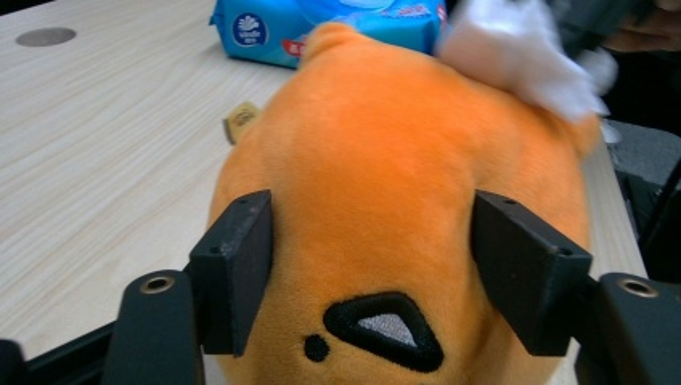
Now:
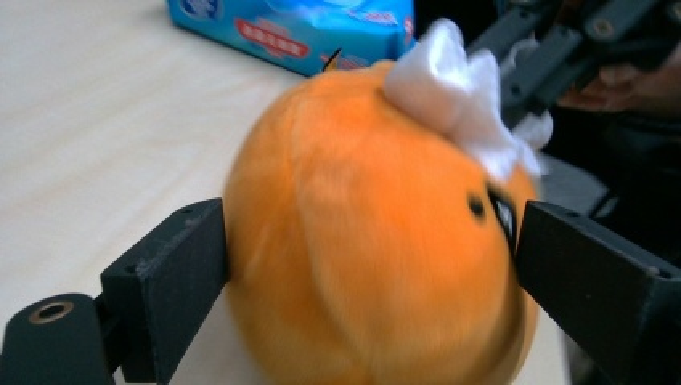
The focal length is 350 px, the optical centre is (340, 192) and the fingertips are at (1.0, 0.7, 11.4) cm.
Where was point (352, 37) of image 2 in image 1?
[389, 34]
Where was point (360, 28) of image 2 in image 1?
[395, 24]
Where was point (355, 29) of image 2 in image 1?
[391, 26]
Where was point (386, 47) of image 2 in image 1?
[423, 38]
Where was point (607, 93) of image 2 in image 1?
[671, 28]
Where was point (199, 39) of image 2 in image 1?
[253, 65]
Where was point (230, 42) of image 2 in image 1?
[279, 62]
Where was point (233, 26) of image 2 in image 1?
[280, 47]
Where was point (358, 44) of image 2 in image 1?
[396, 39]
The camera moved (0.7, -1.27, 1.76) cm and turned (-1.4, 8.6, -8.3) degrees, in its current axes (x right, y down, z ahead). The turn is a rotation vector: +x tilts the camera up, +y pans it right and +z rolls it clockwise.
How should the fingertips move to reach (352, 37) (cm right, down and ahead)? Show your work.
In image 1: (389, 34)
Lens distortion: small
With the camera's turn undone = (389, 34) rotated by (1.4, -8.6, 8.3) degrees = (359, 31)
Disparity in x = 359 − 352 = 7 px, too small to triangulate
Depth ≈ 26.3 cm
Right of the camera = (x − centre x) × depth / focal length = (352 − 340) × 26.3 / 350 = 0.9 cm
Down from the camera = (y − centre y) × depth / focal length = (37 − 192) × 26.3 / 350 = -11.6 cm
From the fingertips = (right, down, depth) − fingertips = (0.9, -11.6, 26.3) − (1.0, 0.7, 11.4) = (-0.1, -12.3, 14.9) cm
Is that point where the fingertips would close? no
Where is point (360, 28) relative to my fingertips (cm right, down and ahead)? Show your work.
In image 1: (395, 24)
Lens distortion: small
With the camera's turn undone = (395, 24) rotated by (1.4, -8.6, 8.3) degrees = (367, 22)
Disparity in x = 367 − 360 = 7 px, too small to triangulate
Depth ≈ 26.2 cm
Right of the camera = (x − centre x) × depth / focal length = (360 − 340) × 26.2 / 350 = 1.5 cm
Down from the camera = (y − centre y) × depth / focal length = (28 − 192) × 26.2 / 350 = -12.3 cm
From the fingertips = (right, down, depth) − fingertips = (1.5, -12.3, 26.2) − (1.0, 0.7, 11.4) = (0.5, -13.0, 14.8) cm
Is that point where the fingertips would close? no
